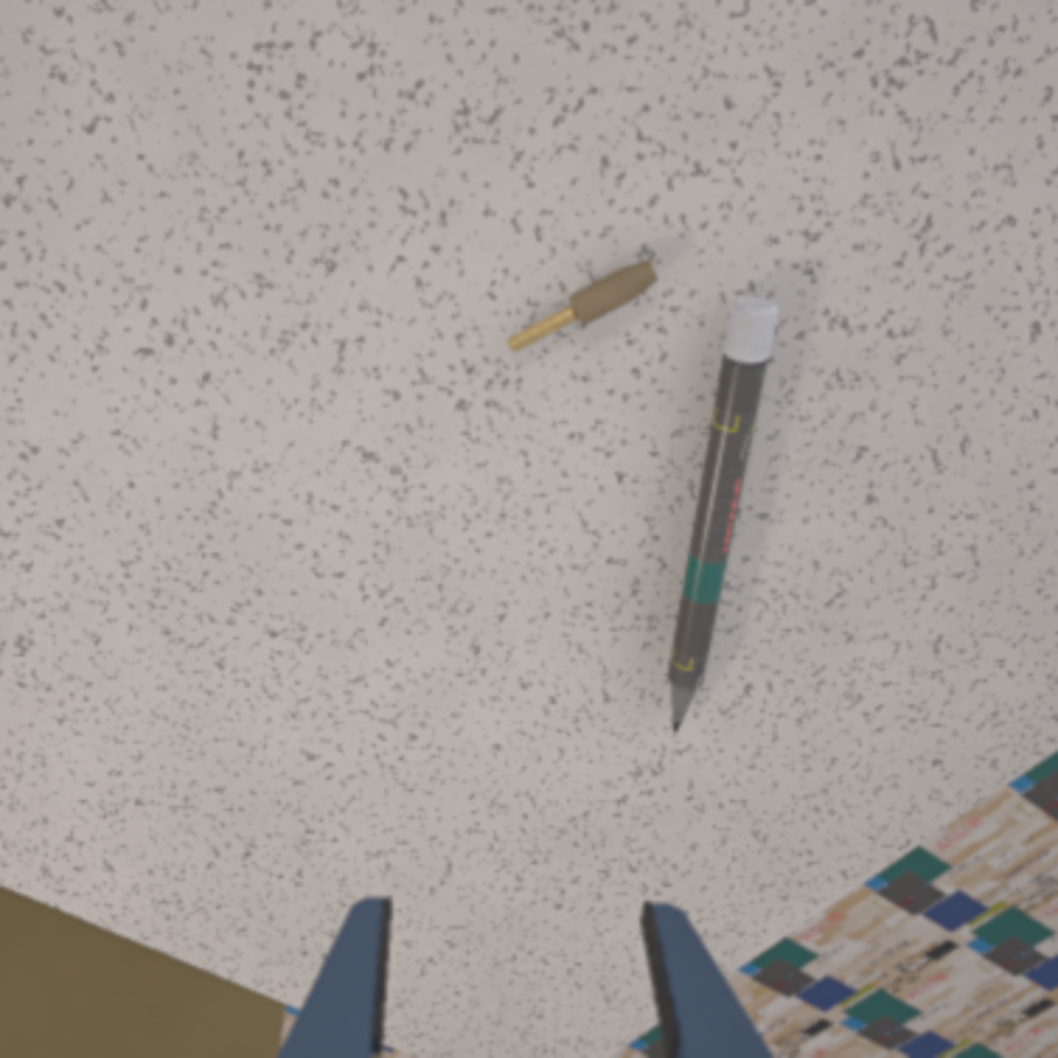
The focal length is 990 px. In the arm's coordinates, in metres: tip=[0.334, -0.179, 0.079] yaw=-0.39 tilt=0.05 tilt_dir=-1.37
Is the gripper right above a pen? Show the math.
Pen: pixel (719, 495)
Going straight down, the gripper lands at: (472, 410)
Error right in the picture ≈ 0.064 m
Error up in the picture ≈ -0.019 m
Picture right, in the arm's axes = (cos(yaw), sin(yaw)) = (cos(-0.39), sin(-0.39)) = (0.925, -0.380)
Picture up, in the arm's axes = (-sin(yaw), cos(yaw)) = (0.380, 0.925)
Move = error right × picture right + error up × picture up = 0.064 × (0.925, -0.380) + (-0.019) × (0.380, 0.925) = (0.052, -0.042) m
Goal = tip + move = (0.334, -0.179) + (0.052, -0.042) = (0.386, -0.221) m
Distance to move = √(0.052² + (-0.042)²) = 0.067 m
Lined up (within 0.02 m)? 0.067 ≥ 0.02, so no
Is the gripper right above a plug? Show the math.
Plug: pixel (590, 301)
Going straight down, the gripper lands at: (472, 410)
Error right in the picture ≈ 0.027 m
Error up in the picture ≈ 0.032 m
Picture right, in the arm's axes = (cos(yaw), sin(yaw)) = (cos(-0.39), sin(-0.39)) = (0.925, -0.380)
Picture up, in the arm's axes = (-sin(yaw), cos(yaw)) = (0.380, 0.925)
Move = error right × picture right + error up × picture up = 0.027 × (0.925, -0.380) + 0.032 × (0.380, 0.925) = (0.037, 0.019) m
Goal = tip + move = (0.334, -0.179) + (0.037, 0.019) = (0.371, -0.160) m
Distance to move = √(0.037² + 0.019²) = 0.042 m
Lined up (within 0.02 m)? 0.042 ≥ 0.02, so no
